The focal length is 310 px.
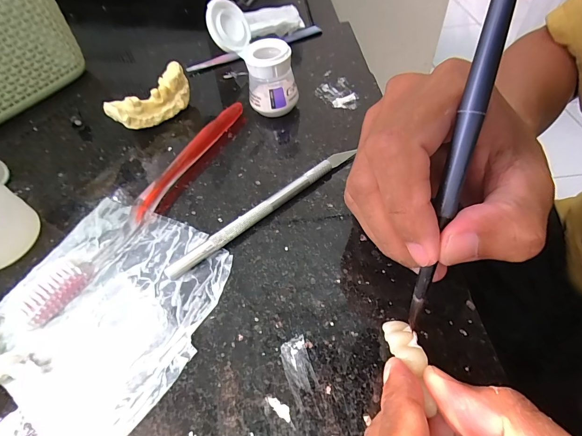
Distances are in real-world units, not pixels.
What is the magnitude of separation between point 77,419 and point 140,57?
0.58 m

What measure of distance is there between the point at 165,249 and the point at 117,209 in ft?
0.17

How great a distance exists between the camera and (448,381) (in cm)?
10.9

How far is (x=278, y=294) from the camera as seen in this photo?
6.30 inches

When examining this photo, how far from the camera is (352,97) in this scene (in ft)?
0.82

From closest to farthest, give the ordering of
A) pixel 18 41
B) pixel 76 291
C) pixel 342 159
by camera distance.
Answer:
pixel 76 291
pixel 342 159
pixel 18 41

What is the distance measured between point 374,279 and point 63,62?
0.33 m

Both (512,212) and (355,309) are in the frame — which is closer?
(512,212)

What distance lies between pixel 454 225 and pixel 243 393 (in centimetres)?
10.9

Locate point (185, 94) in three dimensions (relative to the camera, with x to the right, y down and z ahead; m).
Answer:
(-0.085, -0.099, 0.253)

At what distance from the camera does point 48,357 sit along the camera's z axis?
0.499 ft

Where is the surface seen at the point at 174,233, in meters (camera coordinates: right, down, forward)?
(-0.069, 0.009, 0.188)

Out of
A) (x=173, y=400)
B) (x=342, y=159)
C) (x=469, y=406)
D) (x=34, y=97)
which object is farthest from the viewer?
(x=34, y=97)

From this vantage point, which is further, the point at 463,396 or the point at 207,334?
the point at 207,334

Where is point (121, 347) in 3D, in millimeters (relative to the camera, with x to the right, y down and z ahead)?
(-81, 62, 151)

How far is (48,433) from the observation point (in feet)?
0.44

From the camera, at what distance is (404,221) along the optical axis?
4.28 inches

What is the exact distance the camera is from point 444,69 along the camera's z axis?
0.383ft

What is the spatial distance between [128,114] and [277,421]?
218 millimetres

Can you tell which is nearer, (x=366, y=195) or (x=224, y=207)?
(x=366, y=195)

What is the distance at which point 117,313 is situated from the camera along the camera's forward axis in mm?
162

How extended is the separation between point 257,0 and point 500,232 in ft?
1.56

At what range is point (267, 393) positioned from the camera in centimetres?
13.5
